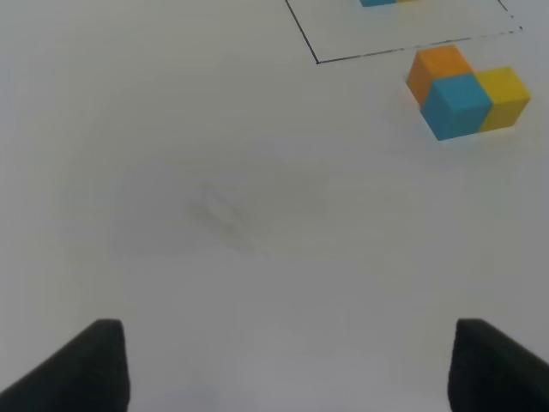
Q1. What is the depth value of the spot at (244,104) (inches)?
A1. 19 inches

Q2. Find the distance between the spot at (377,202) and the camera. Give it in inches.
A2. 17 inches

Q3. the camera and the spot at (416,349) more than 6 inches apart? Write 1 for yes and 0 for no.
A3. 1

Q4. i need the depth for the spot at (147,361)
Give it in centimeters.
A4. 34 centimeters

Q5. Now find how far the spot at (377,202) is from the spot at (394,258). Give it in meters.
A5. 0.05 meters

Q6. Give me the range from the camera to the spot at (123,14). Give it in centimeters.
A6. 54 centimeters

